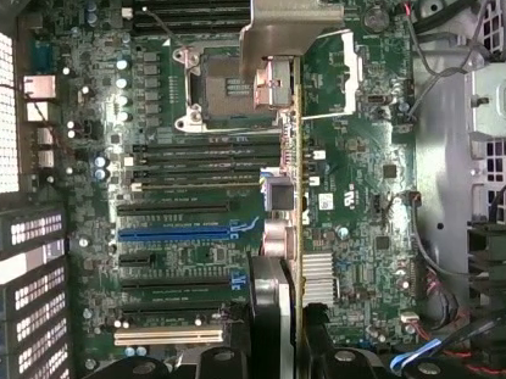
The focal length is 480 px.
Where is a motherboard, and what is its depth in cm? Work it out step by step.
Location: (165, 156)
Edges: (42, 180), (412, 157)
Size in the image = sqrt((412 - 42)^2 + (180 - 157)^2) = 371 px
Actual size ≈ 29.7 cm
Depth = focal length * actual size / size in the image = 480 * 29.7 / 371 = 38.4 cm
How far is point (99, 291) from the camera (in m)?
0.39
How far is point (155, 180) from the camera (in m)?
0.39
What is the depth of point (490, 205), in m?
0.40
